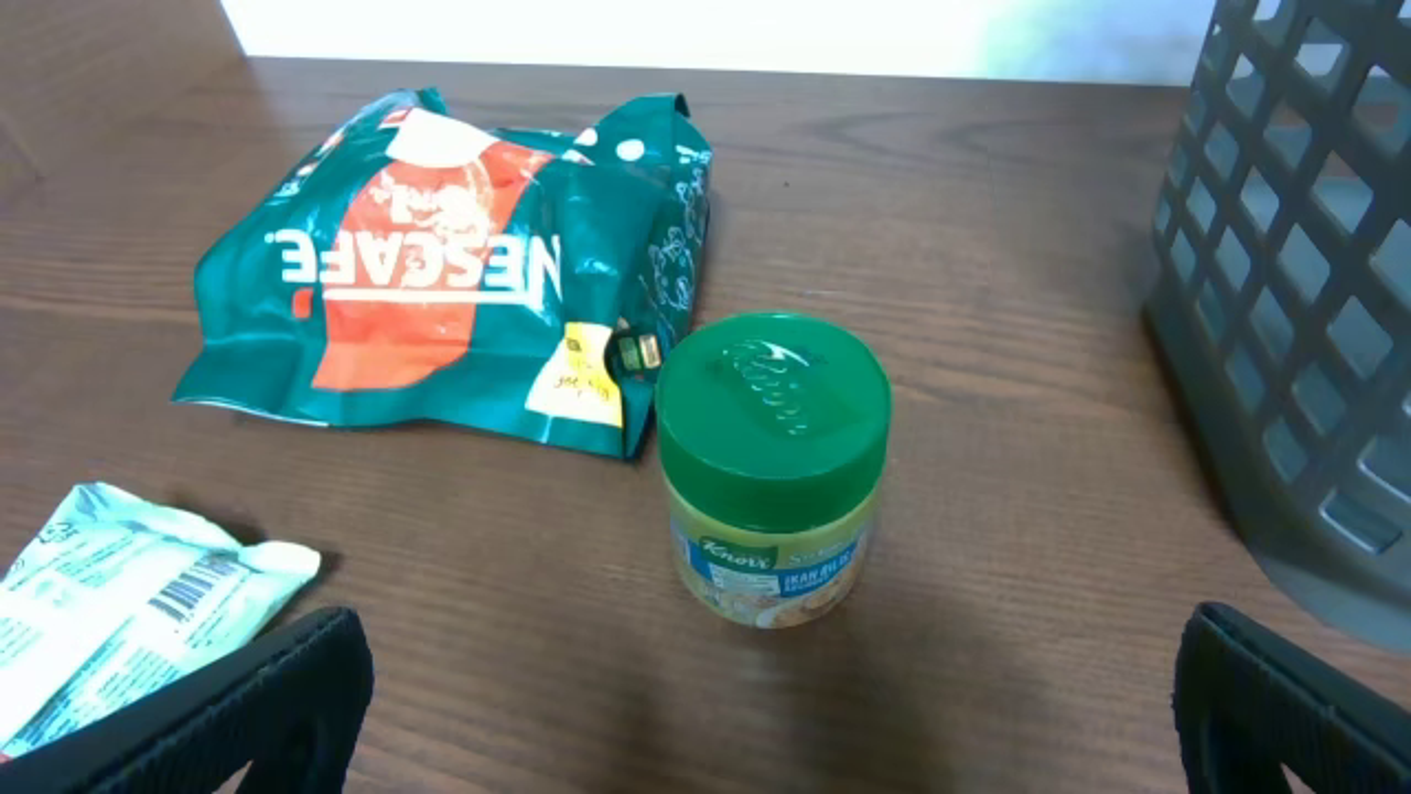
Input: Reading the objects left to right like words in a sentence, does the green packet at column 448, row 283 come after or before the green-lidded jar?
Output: before
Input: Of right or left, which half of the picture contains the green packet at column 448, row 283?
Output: left
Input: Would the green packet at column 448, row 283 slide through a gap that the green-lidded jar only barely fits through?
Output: no
